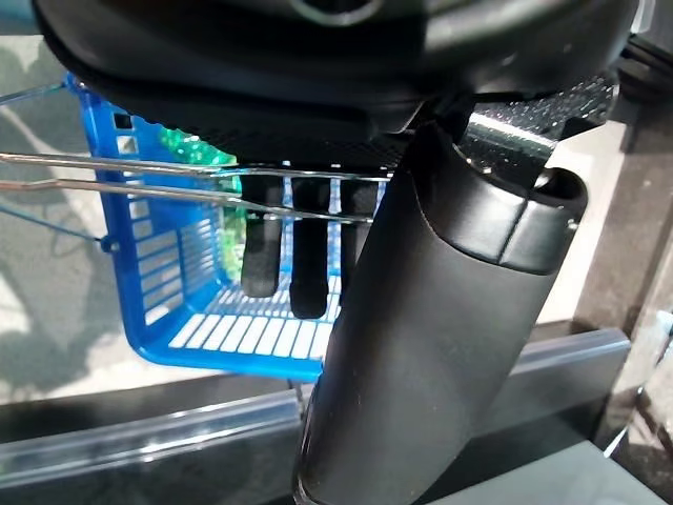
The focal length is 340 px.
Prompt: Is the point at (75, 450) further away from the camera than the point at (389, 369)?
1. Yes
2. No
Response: 1

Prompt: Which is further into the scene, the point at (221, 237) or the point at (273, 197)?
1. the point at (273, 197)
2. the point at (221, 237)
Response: 2

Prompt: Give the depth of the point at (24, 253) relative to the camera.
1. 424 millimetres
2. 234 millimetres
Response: 1

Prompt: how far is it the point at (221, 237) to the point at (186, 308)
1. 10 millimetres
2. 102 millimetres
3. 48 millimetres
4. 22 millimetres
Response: 2

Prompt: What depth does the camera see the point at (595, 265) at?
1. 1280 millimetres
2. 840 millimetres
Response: 2

